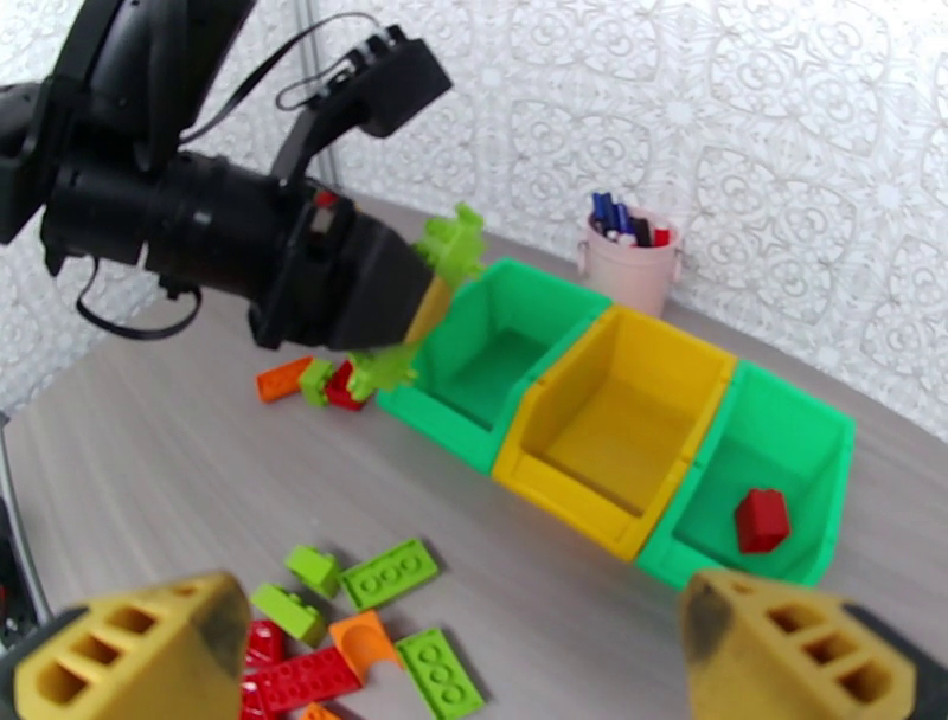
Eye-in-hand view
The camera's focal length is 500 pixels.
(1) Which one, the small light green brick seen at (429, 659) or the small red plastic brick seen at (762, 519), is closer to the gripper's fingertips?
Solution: small light green brick
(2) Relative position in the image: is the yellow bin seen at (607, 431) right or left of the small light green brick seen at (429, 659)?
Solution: right
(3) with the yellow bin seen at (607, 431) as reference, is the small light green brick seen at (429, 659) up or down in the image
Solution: down
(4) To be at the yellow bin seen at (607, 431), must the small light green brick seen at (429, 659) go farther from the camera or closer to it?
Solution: farther
